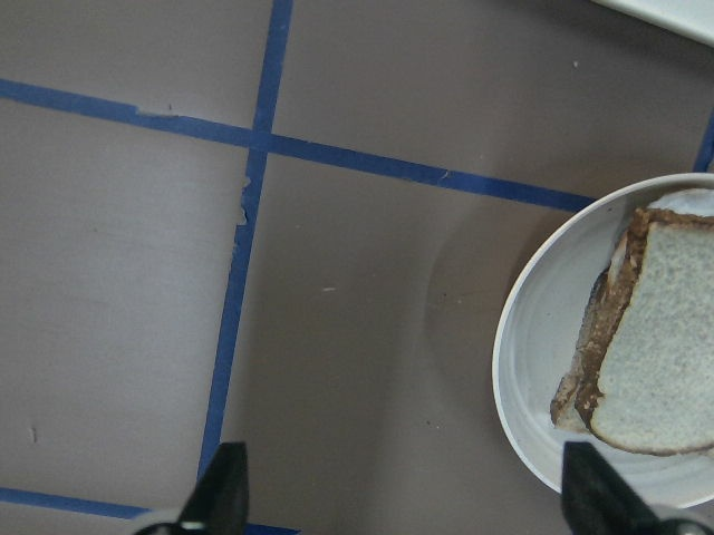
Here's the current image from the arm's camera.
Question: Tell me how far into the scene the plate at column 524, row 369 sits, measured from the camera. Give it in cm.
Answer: 29.9 centimeters

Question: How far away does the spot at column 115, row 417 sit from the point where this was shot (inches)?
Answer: 12.0 inches

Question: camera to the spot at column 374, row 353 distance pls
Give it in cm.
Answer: 30.2 centimeters

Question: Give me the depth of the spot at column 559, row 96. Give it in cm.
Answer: 27.2 centimeters

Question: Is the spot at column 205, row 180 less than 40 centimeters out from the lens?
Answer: yes

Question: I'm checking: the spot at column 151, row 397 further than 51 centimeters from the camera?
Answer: no

